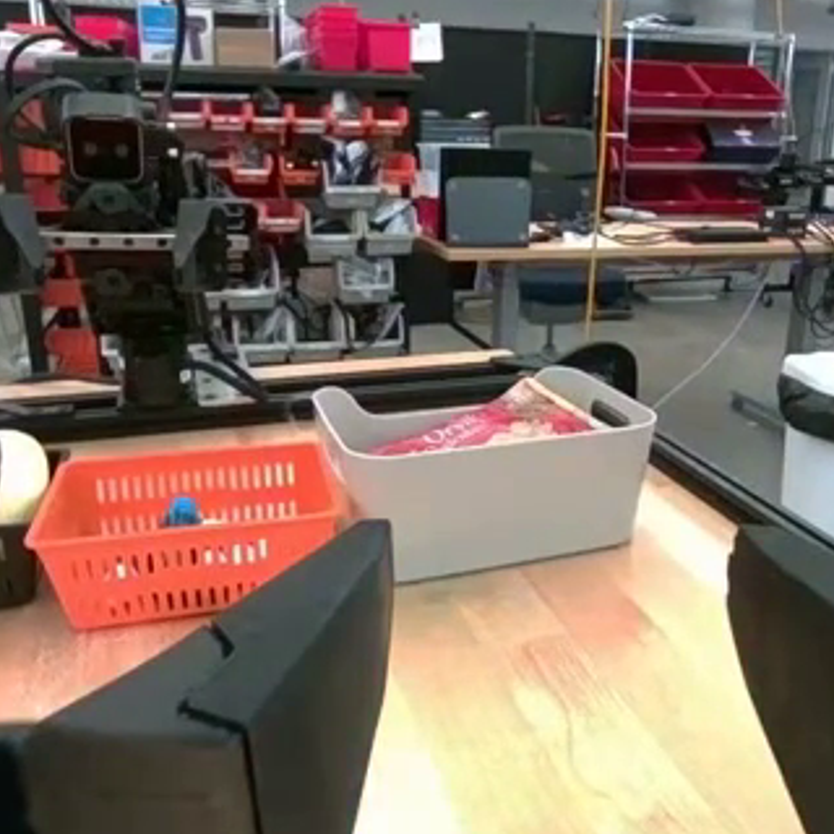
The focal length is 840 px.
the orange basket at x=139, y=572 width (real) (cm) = 14.2
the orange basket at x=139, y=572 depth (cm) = 41.3
